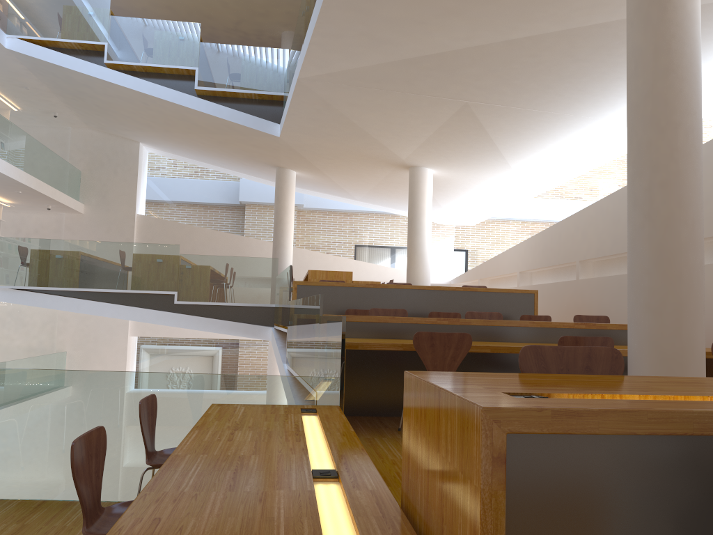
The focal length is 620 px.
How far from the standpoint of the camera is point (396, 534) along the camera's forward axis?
1.55 meters

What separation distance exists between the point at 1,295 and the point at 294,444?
8894 mm

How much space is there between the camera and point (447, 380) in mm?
1638

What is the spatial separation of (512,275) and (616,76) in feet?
18.9

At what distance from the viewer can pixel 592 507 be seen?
3.88 feet

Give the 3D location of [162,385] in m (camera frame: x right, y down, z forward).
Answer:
(-1.17, 0.71, 3.74)

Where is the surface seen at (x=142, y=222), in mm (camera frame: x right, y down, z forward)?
(-4990, -1047, 14390)

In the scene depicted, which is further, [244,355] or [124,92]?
[244,355]

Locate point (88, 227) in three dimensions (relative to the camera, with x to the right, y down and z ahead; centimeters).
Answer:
(-612, -92, 1412)

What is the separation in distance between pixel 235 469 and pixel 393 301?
576 centimetres

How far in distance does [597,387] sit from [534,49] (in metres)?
5.05

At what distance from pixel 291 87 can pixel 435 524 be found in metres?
7.41

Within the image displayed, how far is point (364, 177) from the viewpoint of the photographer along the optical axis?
40.9ft

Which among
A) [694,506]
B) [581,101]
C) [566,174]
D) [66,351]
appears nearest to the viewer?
[694,506]

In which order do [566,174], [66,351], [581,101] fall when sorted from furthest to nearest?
[66,351] → [566,174] → [581,101]

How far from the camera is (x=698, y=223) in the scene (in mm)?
3679

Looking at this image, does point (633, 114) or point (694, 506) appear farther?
point (633, 114)

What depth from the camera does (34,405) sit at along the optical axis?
370 cm

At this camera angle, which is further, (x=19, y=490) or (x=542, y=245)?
(x=542, y=245)

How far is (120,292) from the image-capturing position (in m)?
9.90

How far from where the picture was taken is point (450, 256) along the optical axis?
15.4 m

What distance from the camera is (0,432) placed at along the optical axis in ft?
12.1

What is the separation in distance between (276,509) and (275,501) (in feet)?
0.23
